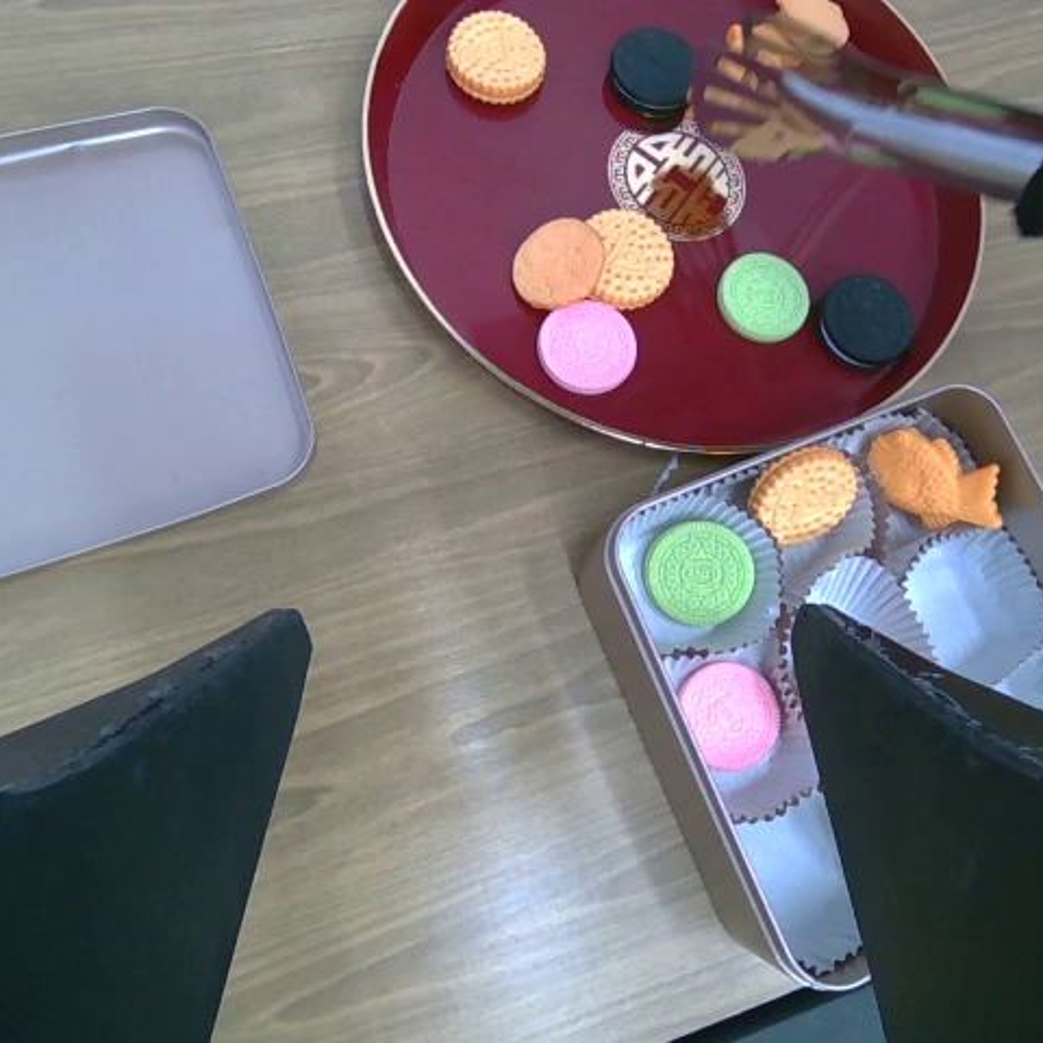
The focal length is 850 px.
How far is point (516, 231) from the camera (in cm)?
39.0
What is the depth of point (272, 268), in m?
0.370
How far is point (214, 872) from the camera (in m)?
0.110
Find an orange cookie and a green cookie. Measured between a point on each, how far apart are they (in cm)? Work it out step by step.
Orange cookie: pixel (494, 48), depth ≈ 39.9 cm
Green cookie: pixel (702, 574), depth ≈ 35.0 cm
Offset across the image ≈ 26.2 cm
Depth offset = 39.9 - 35.0 = 4.9 cm
Straight-line distance = √(offset across the image² + depth offset²) = √(26.2² + 4.9²) = 26.7 cm
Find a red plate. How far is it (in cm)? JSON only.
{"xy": [470, 174], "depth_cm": 39.3}
